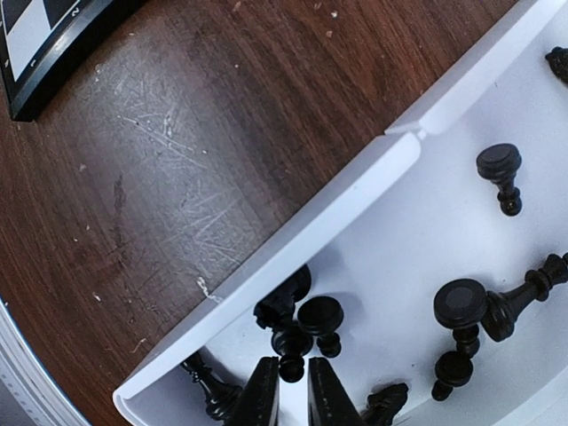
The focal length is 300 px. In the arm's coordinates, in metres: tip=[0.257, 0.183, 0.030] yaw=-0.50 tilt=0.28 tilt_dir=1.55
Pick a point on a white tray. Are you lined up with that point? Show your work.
White tray: at (438, 230)
Spot straight below the gripper: (293, 372)
Gap right in the image ≈ 0.049 m
Gap up in the image ≈ 0.046 m
Image right, in the arm's axes = (cos(yaw), sin(yaw)) = (cos(-0.50), sin(-0.50)) = (0.878, -0.479)
Image up, in the arm's axes = (-sin(yaw), cos(yaw)) = (0.479, 0.878)
Move = gap right * image right + gap up * image up = 0.049 * (0.878, -0.479) + 0.046 * (0.479, 0.878) = (0.065, 0.017) m
Goal = tip + move = (0.257, 0.183) + (0.065, 0.017) = (0.322, 0.200) m
Distance to move = sqrt(0.065^2 + 0.017^2) = 0.067 m
Lined up (within 0.02 m)? 0.067 >= 0.02, so no
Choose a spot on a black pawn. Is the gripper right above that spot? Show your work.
Black pawn: at (320, 315)
Spot straight below the gripper: (293, 372)
Gap right in the image ≈ 0.009 m
Gap up in the image ≈ 0.020 m
Image right, in the arm's axes = (cos(yaw), sin(yaw)) = (cos(-0.50), sin(-0.50)) = (0.878, -0.479)
Image up, in the arm's axes = (-sin(yaw), cos(yaw)) = (0.479, 0.878)
Move = gap right * image right + gap up * image up = 0.009 * (0.878, -0.479) + 0.020 * (0.479, 0.878) = (0.017, 0.013) m
Goal = tip + move = (0.257, 0.183) + (0.017, 0.013) = (0.274, 0.196) m
Distance to move = sqrt(0.017^2 + 0.013^2) = 0.021 m
Lined up (within 0.02 m)? 0.021 >= 0.02, so no
